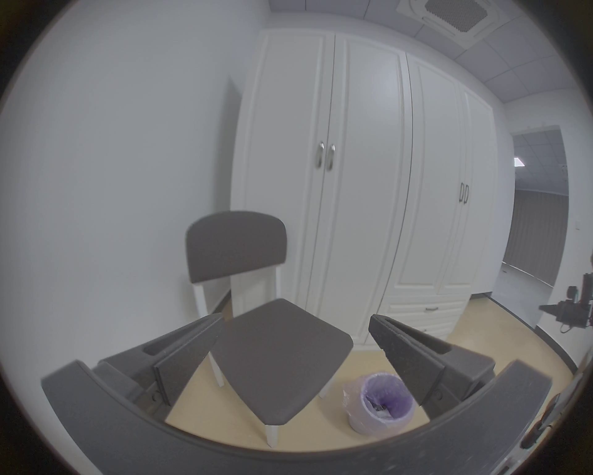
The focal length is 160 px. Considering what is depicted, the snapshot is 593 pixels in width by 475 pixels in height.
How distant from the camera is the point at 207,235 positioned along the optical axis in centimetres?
42.2

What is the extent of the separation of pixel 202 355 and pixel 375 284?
2.707 feet

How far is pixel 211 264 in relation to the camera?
1.426ft

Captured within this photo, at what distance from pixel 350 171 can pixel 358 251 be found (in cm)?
35.4

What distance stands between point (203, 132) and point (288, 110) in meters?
0.45

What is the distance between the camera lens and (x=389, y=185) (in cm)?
62.4

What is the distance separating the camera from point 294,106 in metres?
0.56

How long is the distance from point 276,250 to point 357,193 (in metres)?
0.41

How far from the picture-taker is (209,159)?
0.76 meters

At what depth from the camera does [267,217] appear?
585 mm

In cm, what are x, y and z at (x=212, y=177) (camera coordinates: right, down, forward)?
(-48.1, -35.4, 83.4)

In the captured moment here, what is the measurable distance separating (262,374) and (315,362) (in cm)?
15.0

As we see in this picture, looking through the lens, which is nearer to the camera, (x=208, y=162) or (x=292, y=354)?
(x=292, y=354)

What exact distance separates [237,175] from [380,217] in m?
0.65

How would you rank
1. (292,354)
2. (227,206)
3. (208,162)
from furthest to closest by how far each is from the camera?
(227,206)
(208,162)
(292,354)

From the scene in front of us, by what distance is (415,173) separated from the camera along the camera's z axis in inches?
23.69

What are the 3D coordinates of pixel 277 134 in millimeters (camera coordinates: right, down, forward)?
(-76, -430, 598)

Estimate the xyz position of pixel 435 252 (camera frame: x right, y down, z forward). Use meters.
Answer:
(0.744, 0.078, 0.684)

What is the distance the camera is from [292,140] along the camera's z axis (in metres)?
0.60

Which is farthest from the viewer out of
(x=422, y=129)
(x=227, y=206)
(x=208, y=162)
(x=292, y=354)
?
(x=227, y=206)

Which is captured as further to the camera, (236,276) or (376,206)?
(236,276)

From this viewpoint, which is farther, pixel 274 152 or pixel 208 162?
pixel 208 162

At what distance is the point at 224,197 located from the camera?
100.5cm
